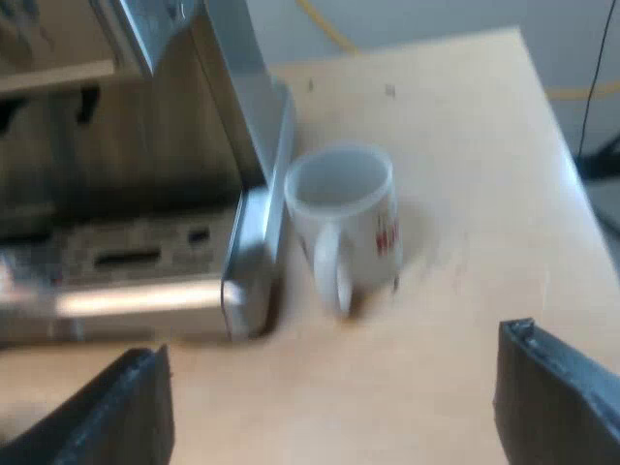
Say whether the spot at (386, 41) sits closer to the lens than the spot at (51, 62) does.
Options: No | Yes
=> No
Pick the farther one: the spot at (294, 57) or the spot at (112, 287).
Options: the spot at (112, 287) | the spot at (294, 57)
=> the spot at (294, 57)
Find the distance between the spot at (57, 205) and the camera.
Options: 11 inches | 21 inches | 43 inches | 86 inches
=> 21 inches
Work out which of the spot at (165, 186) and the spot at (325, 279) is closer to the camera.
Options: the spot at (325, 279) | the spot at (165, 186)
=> the spot at (325, 279)
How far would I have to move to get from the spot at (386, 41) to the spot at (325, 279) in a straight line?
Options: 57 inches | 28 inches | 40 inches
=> 28 inches
